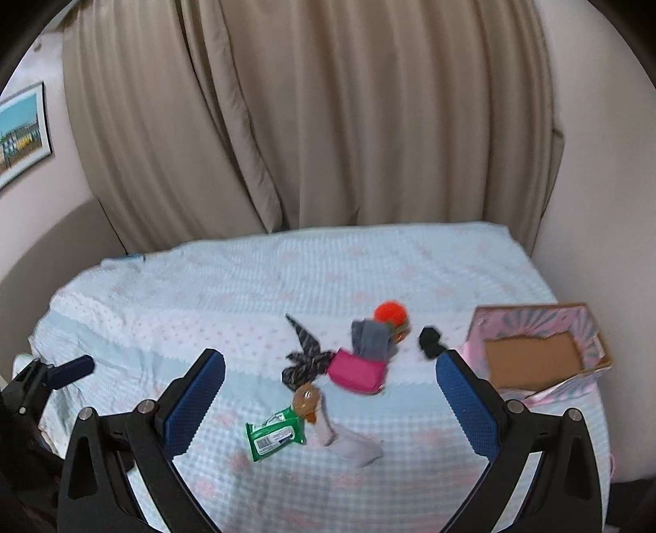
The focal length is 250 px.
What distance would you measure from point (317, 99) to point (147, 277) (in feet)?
3.149

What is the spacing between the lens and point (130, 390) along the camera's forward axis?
1.618 ft

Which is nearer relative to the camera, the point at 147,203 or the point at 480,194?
the point at 480,194

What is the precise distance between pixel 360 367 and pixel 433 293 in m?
0.296

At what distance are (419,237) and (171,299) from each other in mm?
862

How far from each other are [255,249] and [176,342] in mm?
438

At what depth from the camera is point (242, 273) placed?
2.651 ft

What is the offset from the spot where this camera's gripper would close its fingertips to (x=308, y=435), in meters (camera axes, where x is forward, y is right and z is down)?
(0.271, -0.034, 0.248)

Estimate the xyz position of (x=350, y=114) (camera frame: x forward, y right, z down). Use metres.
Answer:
(0.695, 0.082, -0.556)

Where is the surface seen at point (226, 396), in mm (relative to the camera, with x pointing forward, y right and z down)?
(487, -223, 255)

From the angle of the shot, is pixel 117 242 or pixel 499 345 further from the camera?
pixel 117 242

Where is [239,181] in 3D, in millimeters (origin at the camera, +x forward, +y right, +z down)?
(858, -329, -382)

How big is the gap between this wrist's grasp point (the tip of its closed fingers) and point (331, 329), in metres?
0.469

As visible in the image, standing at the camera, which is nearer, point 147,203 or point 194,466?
point 194,466

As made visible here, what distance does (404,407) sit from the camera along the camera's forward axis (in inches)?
16.16

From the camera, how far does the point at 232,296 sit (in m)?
0.731

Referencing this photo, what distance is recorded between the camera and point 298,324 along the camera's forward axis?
59.3 cm

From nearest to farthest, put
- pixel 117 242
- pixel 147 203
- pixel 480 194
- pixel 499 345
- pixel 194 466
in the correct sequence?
pixel 194 466
pixel 499 345
pixel 480 194
pixel 147 203
pixel 117 242

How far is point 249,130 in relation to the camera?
706 millimetres

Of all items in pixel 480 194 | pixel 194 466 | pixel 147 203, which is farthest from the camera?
pixel 147 203

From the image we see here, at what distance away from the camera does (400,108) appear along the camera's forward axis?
0.636 m

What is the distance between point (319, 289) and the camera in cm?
69.8

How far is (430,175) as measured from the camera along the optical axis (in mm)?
764

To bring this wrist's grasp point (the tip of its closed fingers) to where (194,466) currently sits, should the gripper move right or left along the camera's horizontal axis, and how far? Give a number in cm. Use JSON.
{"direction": "left", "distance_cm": 27.2}

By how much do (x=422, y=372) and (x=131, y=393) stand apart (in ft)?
2.449

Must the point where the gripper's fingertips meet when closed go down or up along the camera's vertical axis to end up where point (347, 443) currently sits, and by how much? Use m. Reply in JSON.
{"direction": "down", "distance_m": 0.249}

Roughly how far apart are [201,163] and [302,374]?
2.677 feet
